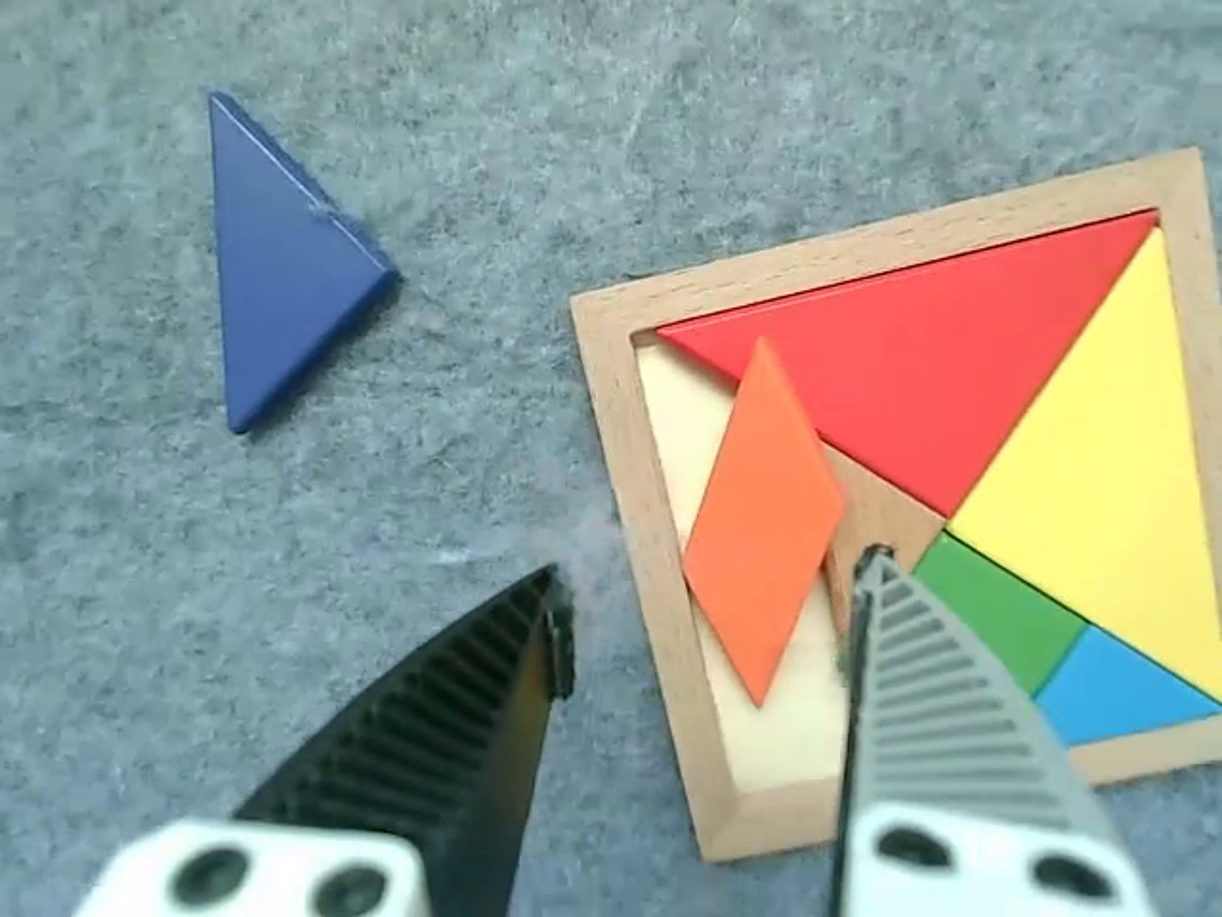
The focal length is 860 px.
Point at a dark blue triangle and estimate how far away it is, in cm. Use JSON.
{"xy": [298, 268], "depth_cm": 16.5}
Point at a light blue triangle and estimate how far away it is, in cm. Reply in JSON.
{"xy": [1104, 692], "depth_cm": 17.0}
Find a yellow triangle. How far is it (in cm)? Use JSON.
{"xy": [1083, 505], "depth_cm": 16.5}
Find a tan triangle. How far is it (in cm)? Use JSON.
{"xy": [881, 514], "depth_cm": 16.6}
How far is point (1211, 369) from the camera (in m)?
0.16
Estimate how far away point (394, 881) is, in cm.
7.2
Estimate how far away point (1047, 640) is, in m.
0.17
